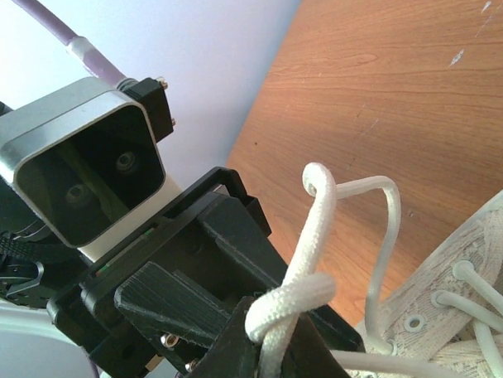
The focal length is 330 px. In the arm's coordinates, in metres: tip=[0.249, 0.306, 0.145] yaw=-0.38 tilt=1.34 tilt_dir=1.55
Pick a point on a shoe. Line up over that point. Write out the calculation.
Shoe: pixel (451, 330)
Going straight down, the gripper lands at: (426, 351)
Gap right in the picture: about 0.009 m
Gap up in the picture: about 0.007 m
Picture right, in the arm's axes = (cos(yaw), sin(yaw)) = (cos(-0.38), sin(-0.38)) = (0.929, -0.371)
Picture up, in the arm's axes = (-sin(yaw), cos(yaw)) = (0.371, 0.929)
Move = gap right * picture right + gap up * picture up = 0.009 * (0.929, -0.371) + 0.007 * (0.371, 0.929) = (0.011, 0.003) m
Goal = tip + move = (0.249, 0.306) + (0.011, 0.003) = (0.260, 0.309) m
Distance to move = sqrt(0.011^2 + 0.003^2) = 0.011 m
Lined up before moving (within 0.02 m)? 0.011 < 0.02, so yes
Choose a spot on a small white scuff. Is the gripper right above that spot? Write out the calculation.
Small white scuff: pixel (457, 58)
Going straight down, the gripper lands at: (426, 351)
Gap right in the picture: about 0.057 m
Gap up in the picture: about 0.199 m
Picture right, in the arm's axes = (cos(yaw), sin(yaw)) = (cos(-0.38), sin(-0.38)) = (0.929, -0.371)
Picture up, in the arm's axes = (-sin(yaw), cos(yaw)) = (0.371, 0.929)
Move = gap right * picture right + gap up * picture up = 0.057 * (0.929, -0.371) + 0.199 * (0.371, 0.929) = (0.127, 0.164) m
Goal = tip + move = (0.249, 0.306) + (0.127, 0.164) = (0.376, 0.470) m
Distance to move = sqrt(0.127^2 + 0.164^2) = 0.207 m
Lined up (within 0.02 m)? 0.207 >= 0.02, so no
